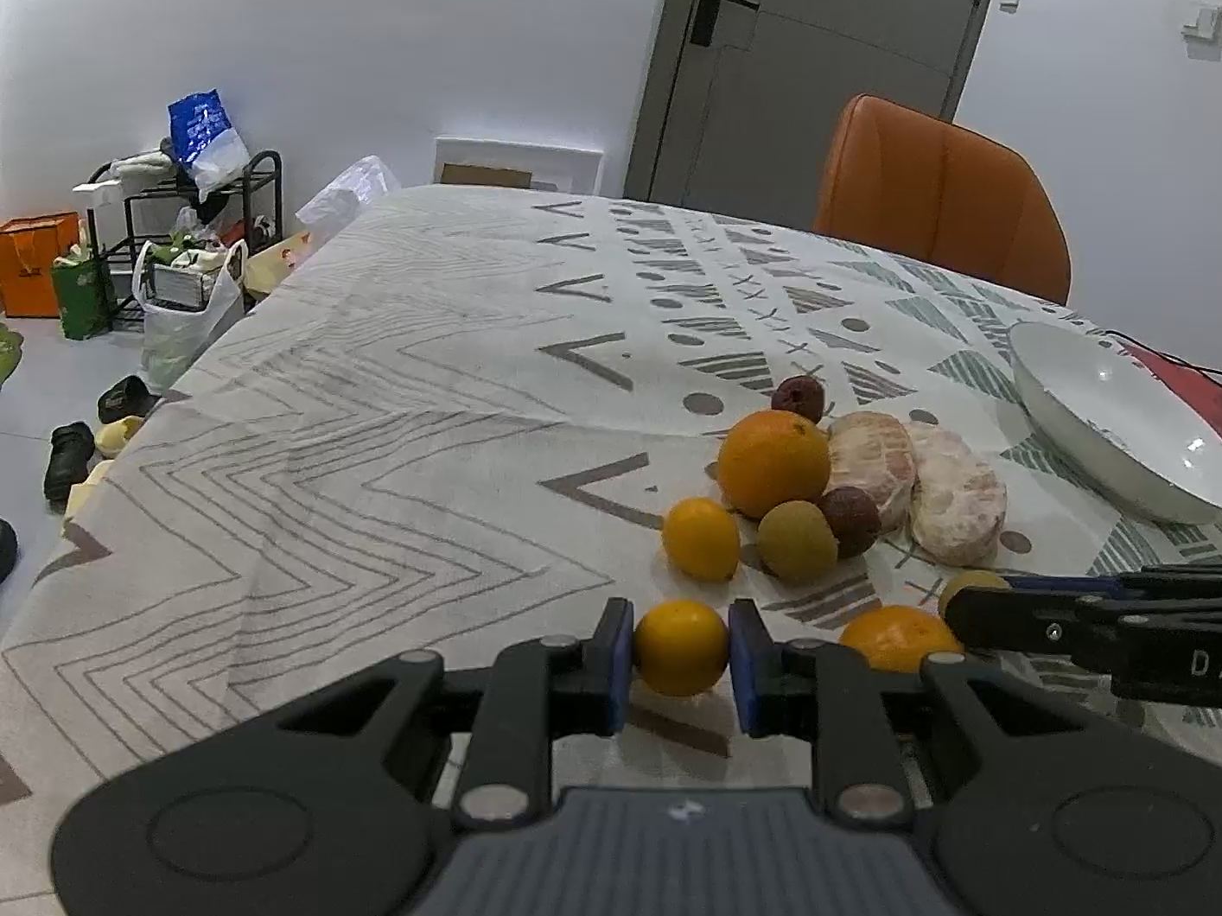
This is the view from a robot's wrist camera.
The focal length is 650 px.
**Which lateral direction should the dark red fruit at <852, 510> be displaced in so that it is horizontally centred in the frame, the camera remaining stationary?
a: right b: left**
b

**Choose farther or closer: relative to the camera, which way must the dark red fruit at <852, 510> move to reach the small orange fruit at <681, 646>?
a: closer b: farther**
a

**Check this for me: is the small yellow-orange fruit at <701, 538> wider than 1 centimetre?
a: Yes b: No**
a

**Thinking about the small yellow-orange fruit at <701, 538>, would the small orange fruit at <681, 646> need to go farther away from the camera or closer to the camera to end up in the same spot?
a: closer b: farther**
b

**What should the robot do to move the dark red fruit at <852, 510> to where the green-brown fruit at <798, 540> is? Give the distances along the camera's left/right, up/down and forward/back.
a: left 2 centimetres / down 1 centimetre / back 1 centimetre b: right 2 centimetres / down 1 centimetre / back 1 centimetre**
a

